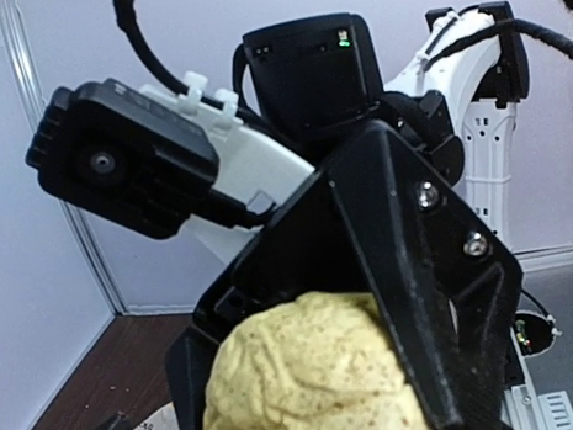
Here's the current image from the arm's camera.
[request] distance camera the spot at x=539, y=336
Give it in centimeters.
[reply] About 49.7 cm.
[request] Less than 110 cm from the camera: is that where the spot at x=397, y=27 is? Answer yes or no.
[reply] Yes.
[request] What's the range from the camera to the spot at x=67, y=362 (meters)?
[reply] About 0.728 m.
